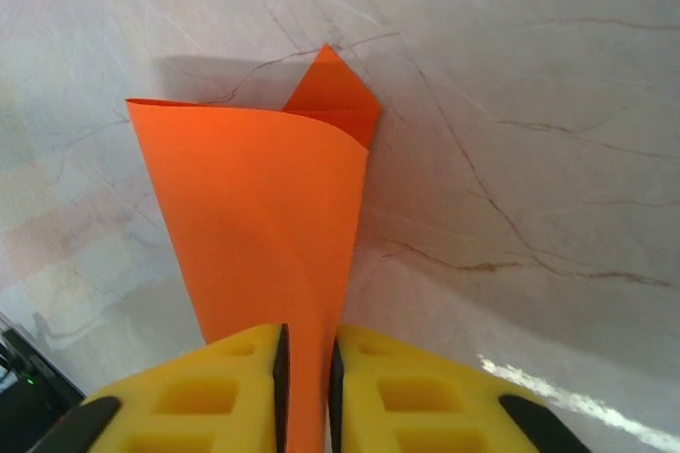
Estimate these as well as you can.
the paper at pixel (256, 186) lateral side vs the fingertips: Left.
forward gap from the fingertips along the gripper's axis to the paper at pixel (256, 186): 36 millimeters.
